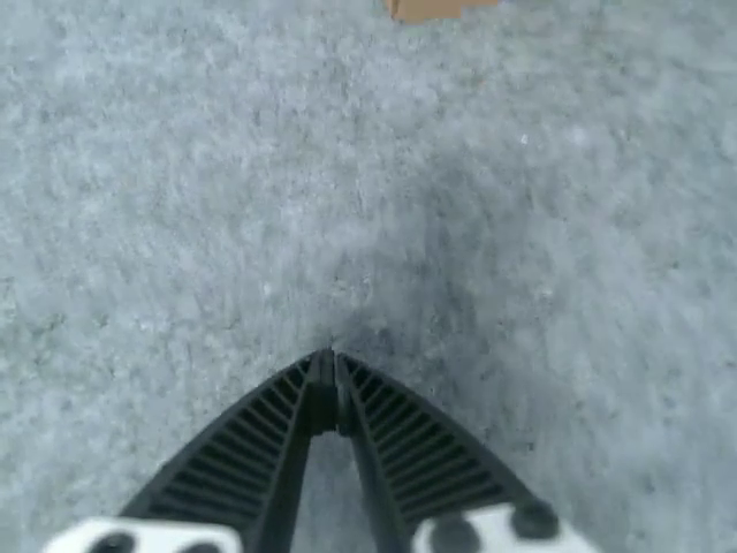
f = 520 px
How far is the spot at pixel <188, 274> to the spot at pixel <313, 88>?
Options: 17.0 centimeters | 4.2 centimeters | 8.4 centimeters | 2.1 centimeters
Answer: 8.4 centimeters
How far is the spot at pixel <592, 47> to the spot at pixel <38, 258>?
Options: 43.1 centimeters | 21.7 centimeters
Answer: 21.7 centimeters
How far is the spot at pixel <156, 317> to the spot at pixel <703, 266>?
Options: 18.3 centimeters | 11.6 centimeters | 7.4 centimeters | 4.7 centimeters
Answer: 18.3 centimeters
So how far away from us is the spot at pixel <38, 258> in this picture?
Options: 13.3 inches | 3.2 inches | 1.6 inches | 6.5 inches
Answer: 6.5 inches
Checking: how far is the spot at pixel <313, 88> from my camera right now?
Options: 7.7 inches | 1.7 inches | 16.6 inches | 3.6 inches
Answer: 7.7 inches
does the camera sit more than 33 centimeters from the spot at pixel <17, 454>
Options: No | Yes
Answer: No
